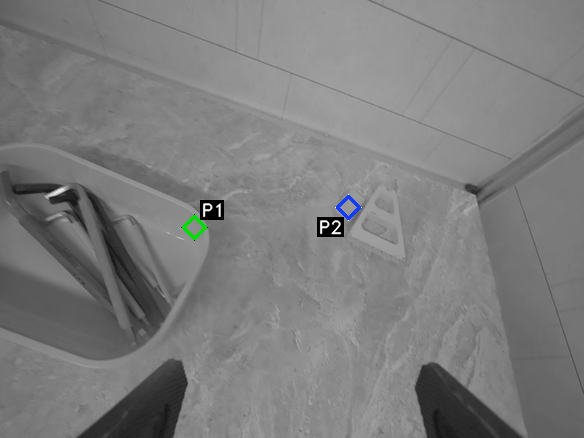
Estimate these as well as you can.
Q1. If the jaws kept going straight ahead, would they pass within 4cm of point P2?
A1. No

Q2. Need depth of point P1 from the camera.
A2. 30.8cm

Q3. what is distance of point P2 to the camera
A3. 41.8cm

